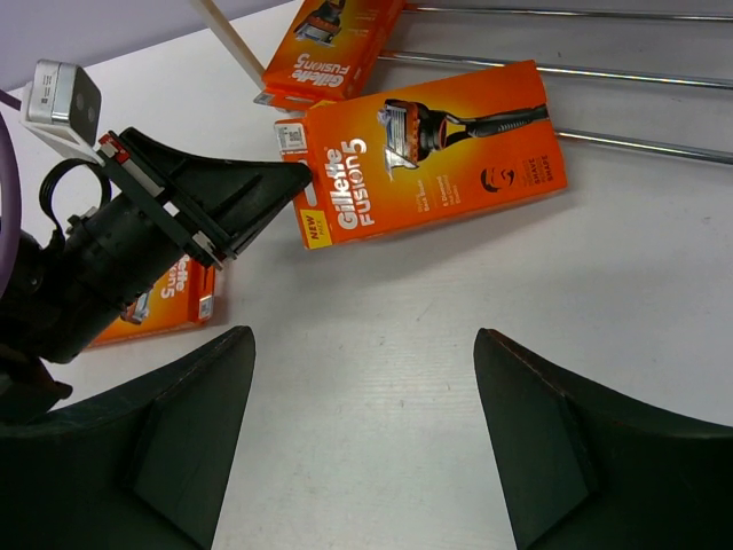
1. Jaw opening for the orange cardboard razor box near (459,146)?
10.0 centimeters
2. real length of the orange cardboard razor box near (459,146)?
18.0 centimeters
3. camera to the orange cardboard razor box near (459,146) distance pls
32.7 centimeters
